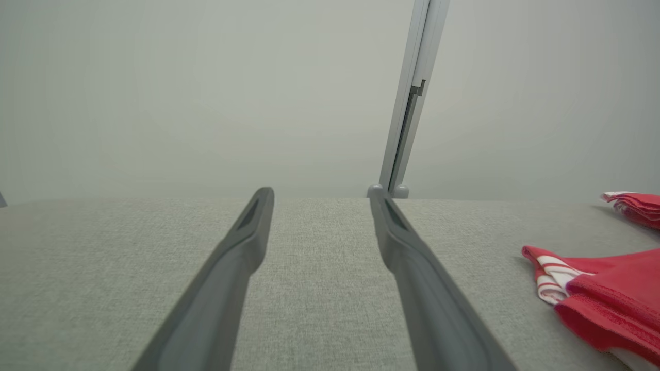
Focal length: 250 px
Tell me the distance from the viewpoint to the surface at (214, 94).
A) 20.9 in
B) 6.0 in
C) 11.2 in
A
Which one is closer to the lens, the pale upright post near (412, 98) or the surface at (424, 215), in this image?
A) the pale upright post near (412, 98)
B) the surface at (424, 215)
B
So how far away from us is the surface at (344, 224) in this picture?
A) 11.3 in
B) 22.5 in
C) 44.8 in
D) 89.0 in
A
